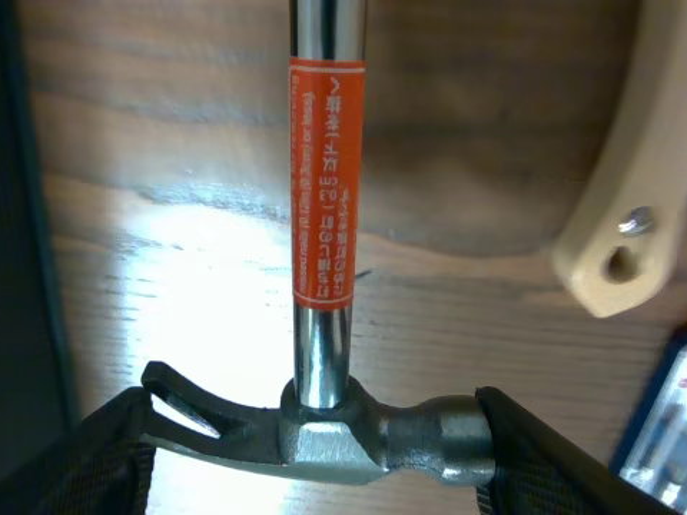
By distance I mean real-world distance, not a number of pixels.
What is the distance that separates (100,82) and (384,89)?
82mm

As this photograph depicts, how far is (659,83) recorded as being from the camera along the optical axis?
0.117 meters

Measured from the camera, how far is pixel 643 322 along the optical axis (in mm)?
159

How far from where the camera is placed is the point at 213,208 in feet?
0.473

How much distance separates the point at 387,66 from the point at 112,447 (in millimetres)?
111

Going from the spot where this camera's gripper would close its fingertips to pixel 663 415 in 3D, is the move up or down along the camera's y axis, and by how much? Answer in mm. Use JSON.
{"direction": "down", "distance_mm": 19}

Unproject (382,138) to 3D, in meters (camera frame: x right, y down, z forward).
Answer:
(0.011, -0.035, 0.136)

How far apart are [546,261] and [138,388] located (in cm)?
12.3

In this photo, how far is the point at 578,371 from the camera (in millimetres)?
166

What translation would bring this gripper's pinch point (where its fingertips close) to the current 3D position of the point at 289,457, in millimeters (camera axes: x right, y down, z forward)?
(-2, 2, -10)

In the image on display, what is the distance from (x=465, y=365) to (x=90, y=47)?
0.155 meters

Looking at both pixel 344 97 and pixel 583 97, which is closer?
pixel 344 97

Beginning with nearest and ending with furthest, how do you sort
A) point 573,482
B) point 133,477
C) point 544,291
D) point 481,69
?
point 573,482
point 133,477
point 481,69
point 544,291

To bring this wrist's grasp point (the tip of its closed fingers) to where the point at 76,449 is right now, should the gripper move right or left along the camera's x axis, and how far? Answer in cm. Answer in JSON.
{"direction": "left", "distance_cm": 3.1}

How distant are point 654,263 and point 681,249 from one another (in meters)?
0.024

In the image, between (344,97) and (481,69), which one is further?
(481,69)

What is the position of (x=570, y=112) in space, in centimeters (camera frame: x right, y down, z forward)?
(6.2, -4.0, 13.3)

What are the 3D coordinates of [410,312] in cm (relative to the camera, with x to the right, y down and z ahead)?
(2.2, 1.8, 15.8)

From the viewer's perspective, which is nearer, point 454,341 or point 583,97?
point 583,97

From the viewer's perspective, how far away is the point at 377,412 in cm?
8.9

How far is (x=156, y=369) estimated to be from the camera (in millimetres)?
92

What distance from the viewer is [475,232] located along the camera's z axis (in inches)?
5.78

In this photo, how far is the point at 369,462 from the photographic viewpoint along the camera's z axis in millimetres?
85

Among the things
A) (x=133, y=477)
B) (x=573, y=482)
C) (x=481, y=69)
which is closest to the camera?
(x=573, y=482)

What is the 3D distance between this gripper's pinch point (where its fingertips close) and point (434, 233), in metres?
0.076

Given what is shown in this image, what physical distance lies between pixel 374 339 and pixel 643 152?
3.70 inches

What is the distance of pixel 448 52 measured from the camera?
12.7 cm
